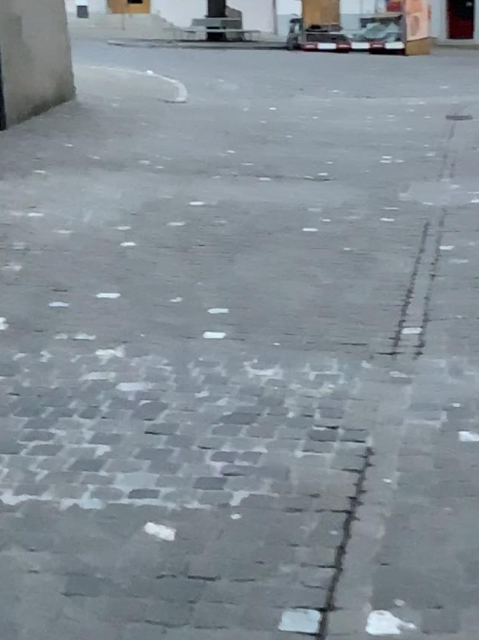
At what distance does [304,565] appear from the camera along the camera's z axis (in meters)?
2.98

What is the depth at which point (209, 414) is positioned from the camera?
4.09 meters

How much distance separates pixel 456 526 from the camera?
124 inches

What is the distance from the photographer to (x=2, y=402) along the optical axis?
4255mm

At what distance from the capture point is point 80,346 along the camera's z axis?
193 inches

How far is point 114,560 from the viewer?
3.05m
